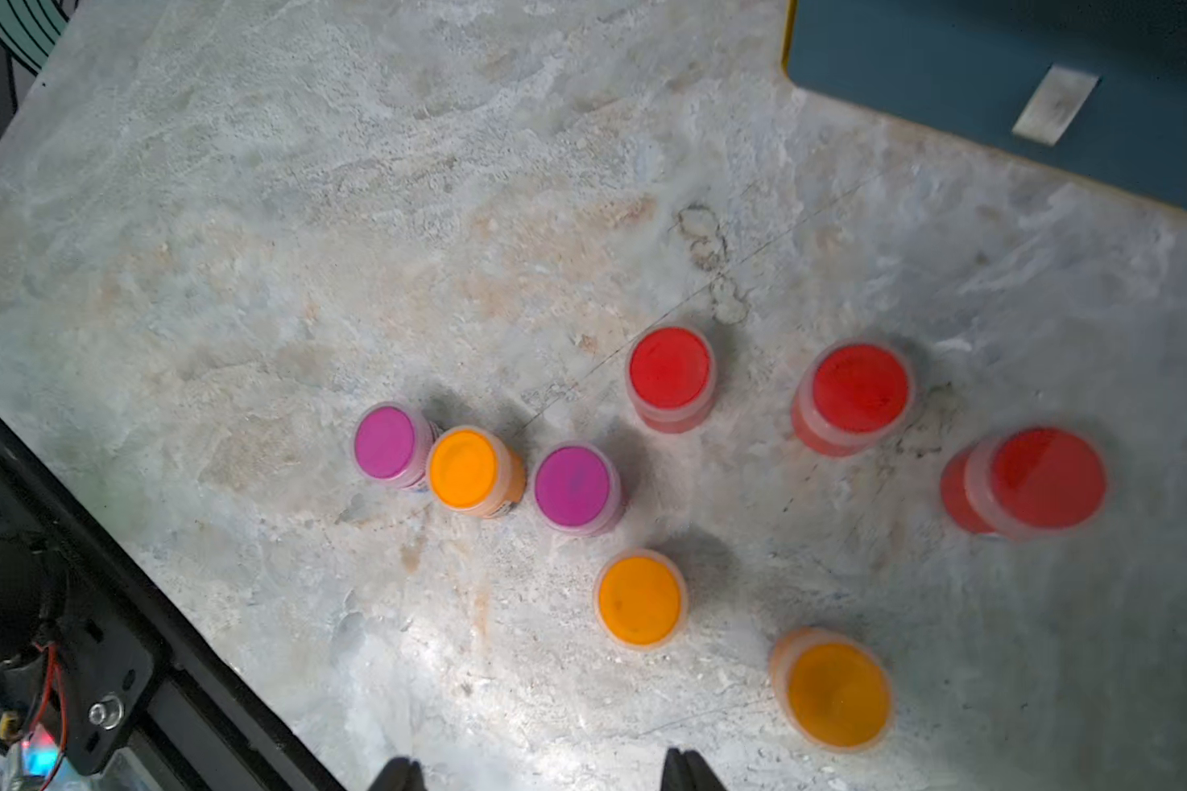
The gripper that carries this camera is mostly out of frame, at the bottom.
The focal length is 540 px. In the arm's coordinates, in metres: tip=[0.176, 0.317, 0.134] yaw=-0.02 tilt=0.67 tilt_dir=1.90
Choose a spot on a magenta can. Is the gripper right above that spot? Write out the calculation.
Magenta can: pixel (580, 497)
Spot straight below the gripper: (619, 662)
Error right in the image ≈ -0.010 m
Error up in the image ≈ 0.060 m
Image right, in the arm's axes = (cos(yaw), sin(yaw)) = (cos(-0.02), sin(-0.02)) = (1.000, -0.020)
Image up, in the arm's axes = (-sin(yaw), cos(yaw)) = (0.020, 1.000)
Move = error right · image right + error up · image up = -0.010 · (1.000, -0.020) + 0.060 · (0.020, 1.000) = (-0.009, 0.060) m
Goal = tip + move = (0.176, 0.317) + (-0.009, 0.060) = (0.167, 0.377) m
Distance to move = √((-0.009)² + 0.060²) = 0.061 m
Lined up (within 0.02 m)? 0.061 ≥ 0.02, so no
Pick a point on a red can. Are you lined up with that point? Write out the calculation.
Red can: pixel (1026, 484)
Spot straight below the gripper: (619, 662)
Error right in the image ≈ 0.126 m
Error up in the image ≈ 0.060 m
Image right, in the arm's axes = (cos(yaw), sin(yaw)) = (cos(-0.02), sin(-0.02)) = (1.000, -0.020)
Image up, in the arm's axes = (-sin(yaw), cos(yaw)) = (0.020, 1.000)
Move = error right · image right + error up · image up = 0.126 · (1.000, -0.020) + 0.060 · (0.020, 1.000) = (0.127, 0.057) m
Goal = tip + move = (0.176, 0.317) + (0.127, 0.057) = (0.303, 0.374) m
Distance to move = √(0.127² + 0.057²) = 0.139 m
Lined up (within 0.02 m)? 0.139 ≥ 0.02, so no
